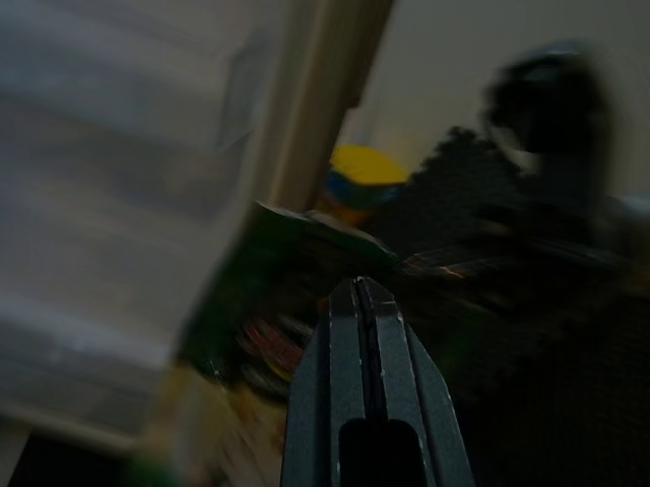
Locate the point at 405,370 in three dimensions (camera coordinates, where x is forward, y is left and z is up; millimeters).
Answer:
(74, -15, -24)

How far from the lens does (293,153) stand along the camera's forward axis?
292 millimetres

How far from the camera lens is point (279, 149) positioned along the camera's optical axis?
11.32 inches

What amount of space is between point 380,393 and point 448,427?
0.012 metres

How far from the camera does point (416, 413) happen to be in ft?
0.221

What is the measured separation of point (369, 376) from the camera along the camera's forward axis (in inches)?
2.91

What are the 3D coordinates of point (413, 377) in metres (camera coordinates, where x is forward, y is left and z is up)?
(0.073, -0.016, -0.025)

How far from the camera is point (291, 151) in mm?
291

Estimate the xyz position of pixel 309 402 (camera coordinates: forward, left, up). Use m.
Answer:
(0.072, 0.003, -0.029)

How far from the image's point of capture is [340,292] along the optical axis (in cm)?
10.0

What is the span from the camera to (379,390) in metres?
0.071

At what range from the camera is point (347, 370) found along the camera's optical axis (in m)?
0.076

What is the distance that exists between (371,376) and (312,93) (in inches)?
9.27

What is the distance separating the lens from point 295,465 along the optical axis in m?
0.064
